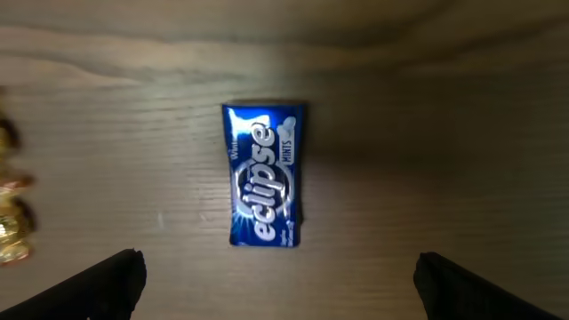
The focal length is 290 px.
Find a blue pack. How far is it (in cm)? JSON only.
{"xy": [261, 124], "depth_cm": 13.9}
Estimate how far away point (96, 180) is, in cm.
17.1
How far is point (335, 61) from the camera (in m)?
0.151
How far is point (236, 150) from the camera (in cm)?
14.2
